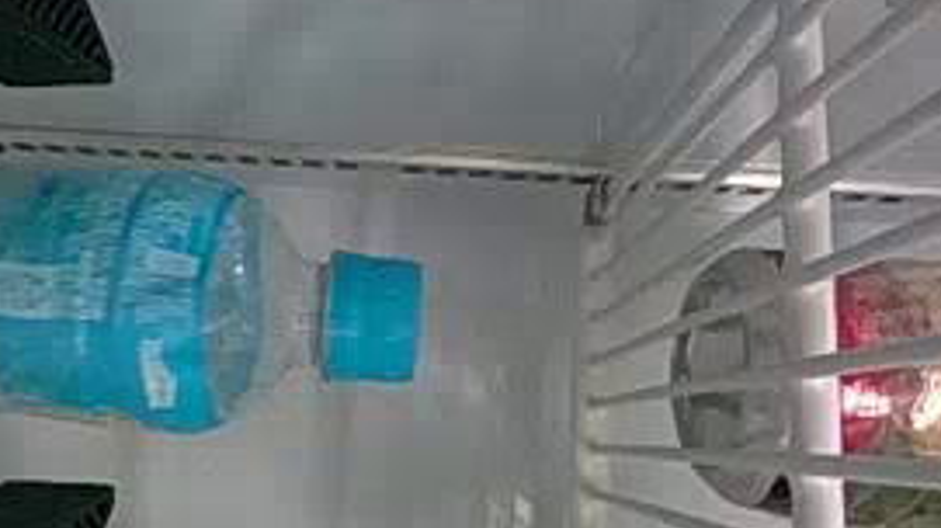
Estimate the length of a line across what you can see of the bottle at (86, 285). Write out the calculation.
Actual span ~ 5.4 cm
Edges: (79, 415), (93, 173)
Span in the image = sqrt((93 - 79)**2 + (415 - 173)**2) = 242 px
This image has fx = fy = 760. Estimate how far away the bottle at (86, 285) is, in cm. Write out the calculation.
Distance = focal length * actual span / span in the image = 760 * 5.4 / 242 = 17.0 cm
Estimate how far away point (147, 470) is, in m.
0.34
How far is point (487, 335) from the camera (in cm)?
33.9
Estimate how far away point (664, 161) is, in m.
0.23
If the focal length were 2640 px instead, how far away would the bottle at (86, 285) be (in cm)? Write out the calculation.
Distance = focal length * actual span / span in the image = 2640 * 5.4 / 242 = 58.9 cm
